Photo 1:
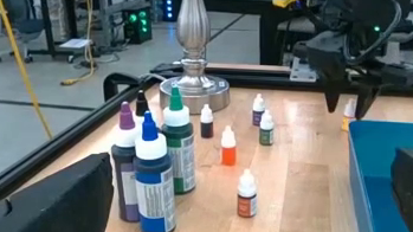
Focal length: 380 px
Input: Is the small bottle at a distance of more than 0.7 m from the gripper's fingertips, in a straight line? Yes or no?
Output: no
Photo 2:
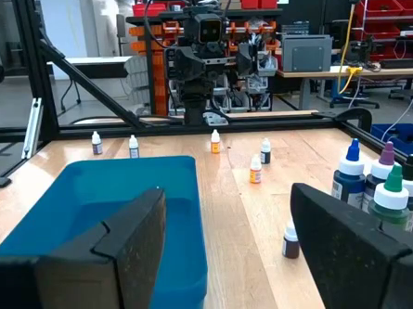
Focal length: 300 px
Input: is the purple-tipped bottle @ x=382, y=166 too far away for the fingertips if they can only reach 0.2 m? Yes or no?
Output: yes
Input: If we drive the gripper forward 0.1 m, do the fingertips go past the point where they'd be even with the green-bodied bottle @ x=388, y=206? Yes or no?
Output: no
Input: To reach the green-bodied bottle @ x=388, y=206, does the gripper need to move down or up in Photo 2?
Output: down
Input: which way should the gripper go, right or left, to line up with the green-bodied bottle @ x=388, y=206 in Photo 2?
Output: right
